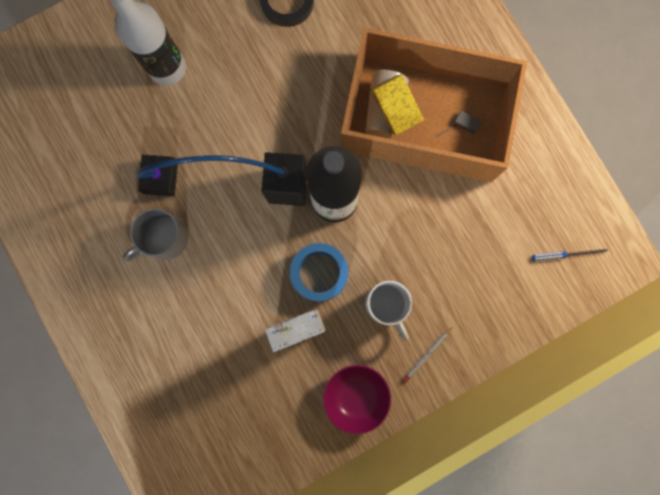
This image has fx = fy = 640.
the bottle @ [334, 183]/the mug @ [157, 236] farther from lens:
The mug
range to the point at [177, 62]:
1.21 metres
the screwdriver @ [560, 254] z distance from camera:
1.20 metres
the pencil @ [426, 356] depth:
1.19 metres
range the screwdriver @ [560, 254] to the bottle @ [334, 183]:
0.51 metres
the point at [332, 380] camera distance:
1.16 metres
